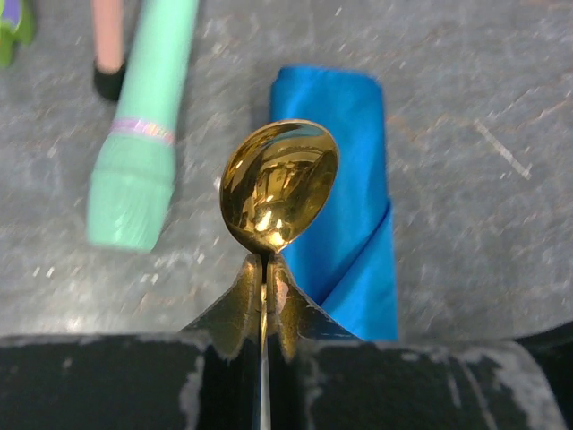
### Determine the physical width of the spoon.
47 millimetres.

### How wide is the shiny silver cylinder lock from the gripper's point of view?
Not found.

